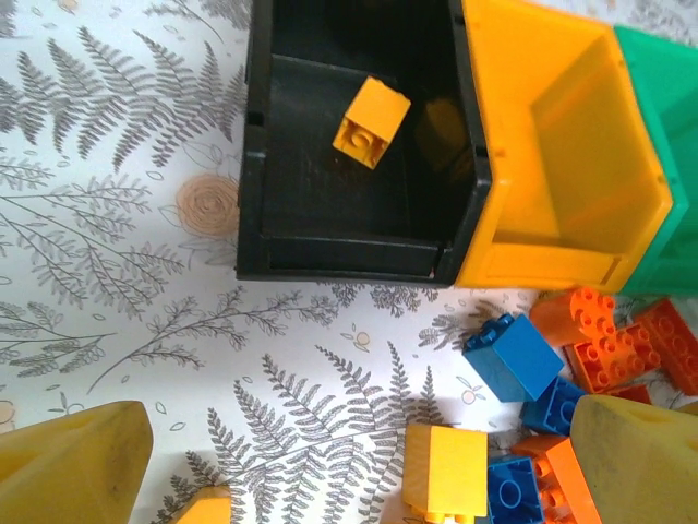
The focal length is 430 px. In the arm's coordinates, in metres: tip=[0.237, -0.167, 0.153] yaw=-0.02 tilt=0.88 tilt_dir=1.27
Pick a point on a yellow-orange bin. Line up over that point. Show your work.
Yellow-orange bin: at (567, 197)
Where the gripper would land: (273, 426)
Error right in the picture ≈ 0.200 m
Error up in the picture ≈ 0.155 m
Picture right, in the arm's axes = (cos(yaw), sin(yaw)) = (cos(-0.02), sin(-0.02)) = (1.000, -0.020)
Picture up, in the arm's axes = (-sin(yaw), cos(yaw)) = (0.020, 1.000)
Move = error right × picture right + error up × picture up = 0.200 × (1.000, -0.020) + 0.155 × (0.020, 1.000) = (0.203, 0.151) m
New position = tip + move = (0.237, -0.167) + (0.203, 0.151) = (0.440, -0.016) m
Length of the move = √(0.203² + 0.151²) = 0.253 m
Lined up to begin with (within 0.02 m)? 0.253 ≥ 0.02, so no
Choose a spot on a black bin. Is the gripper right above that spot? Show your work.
Black bin: at (327, 207)
Where the gripper would land: (273, 426)
Error right in the picture ≈ 0.024 m
Error up in the picture ≈ 0.128 m
Picture right, in the arm's axes = (cos(yaw), sin(yaw)) = (cos(-0.02), sin(-0.02)) = (1.000, -0.020)
Picture up, in the arm's axes = (-sin(yaw), cos(yaw)) = (0.020, 1.000)
Move = error right × picture right + error up × picture up = 0.024 × (1.000, -0.020) + 0.128 × (0.020, 1.000) = (0.027, 0.128) m
New position = tip + move = (0.237, -0.167) + (0.027, 0.128) = (0.264, -0.039) m
Length of the move = √(0.027² + 0.128²) = 0.131 m
Lined up (within 0.02 m)? 0.131 ≥ 0.02, so no
